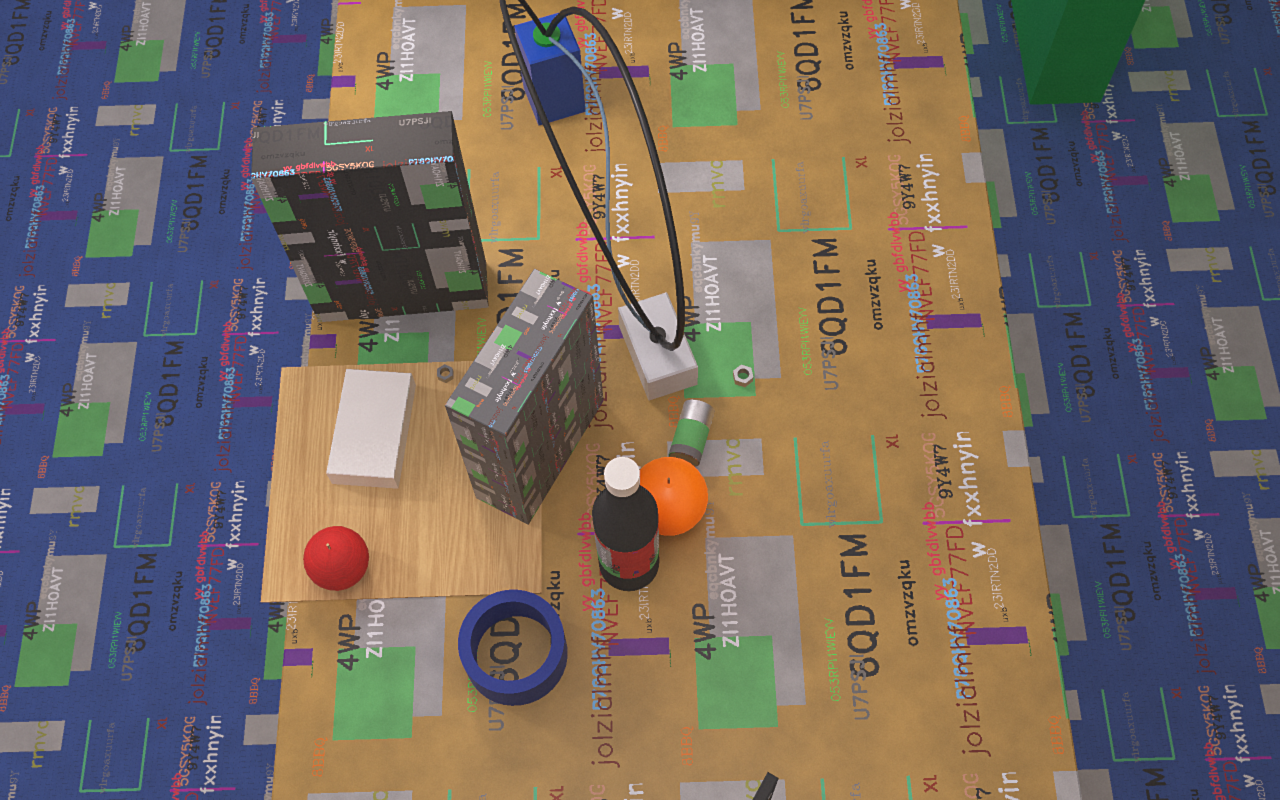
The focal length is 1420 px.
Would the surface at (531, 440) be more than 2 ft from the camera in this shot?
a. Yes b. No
a
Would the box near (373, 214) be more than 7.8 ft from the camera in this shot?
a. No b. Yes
a
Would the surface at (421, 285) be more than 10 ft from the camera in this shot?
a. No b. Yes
a
